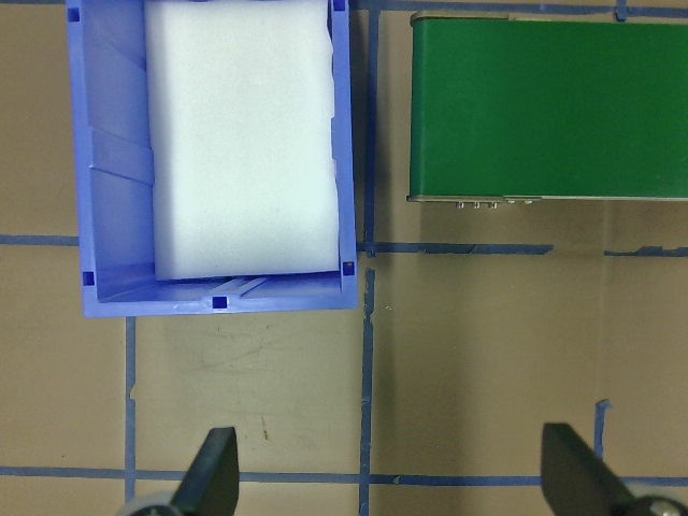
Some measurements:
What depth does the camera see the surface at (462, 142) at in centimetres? 42.1 centimeters
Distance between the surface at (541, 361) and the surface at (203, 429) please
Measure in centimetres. 35.0 centimeters
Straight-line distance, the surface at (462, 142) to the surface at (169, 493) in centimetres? 45.1 centimeters
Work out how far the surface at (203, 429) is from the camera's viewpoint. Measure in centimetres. 50.8 centimeters
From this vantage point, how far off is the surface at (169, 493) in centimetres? 51.2 centimeters
